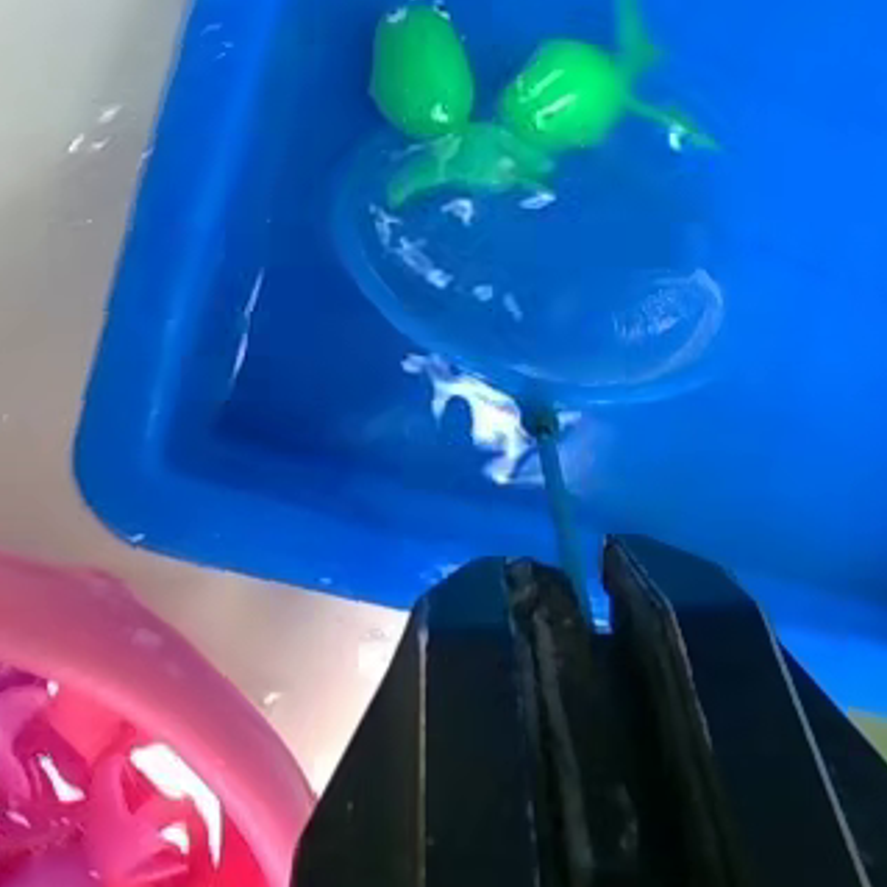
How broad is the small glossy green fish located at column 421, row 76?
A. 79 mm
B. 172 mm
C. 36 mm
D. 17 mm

D.

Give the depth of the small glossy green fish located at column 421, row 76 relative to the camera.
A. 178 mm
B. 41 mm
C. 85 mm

A.

